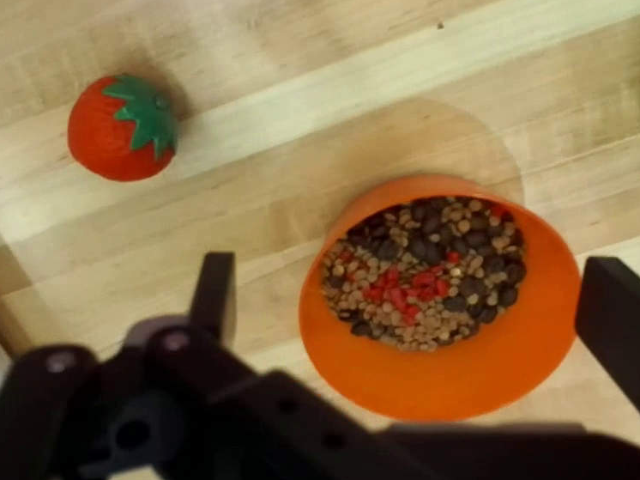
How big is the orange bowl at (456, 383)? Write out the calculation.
True size: about 11.5 cm
Edge pixels: (322, 247), (559, 365)
Size in the image = sqrt((559 - 322)^2 + (365 - 247)^2) = 265 px
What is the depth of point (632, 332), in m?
0.136
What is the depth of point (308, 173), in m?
0.295
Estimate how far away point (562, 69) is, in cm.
26.9
